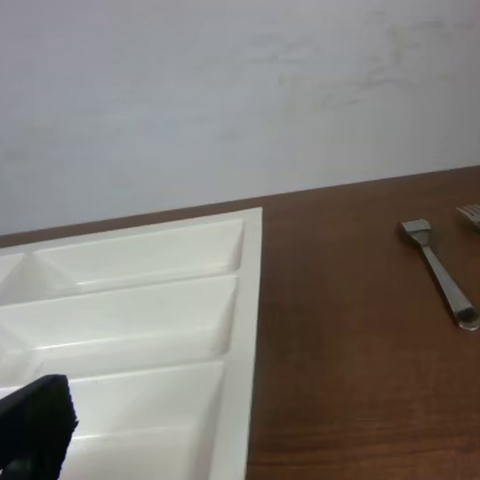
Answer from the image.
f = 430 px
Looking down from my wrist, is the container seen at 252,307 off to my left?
yes

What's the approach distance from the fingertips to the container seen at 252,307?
Still 0.171 m.

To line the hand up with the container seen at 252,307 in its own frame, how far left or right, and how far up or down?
Move 0.016 m left and 0.090 m down.

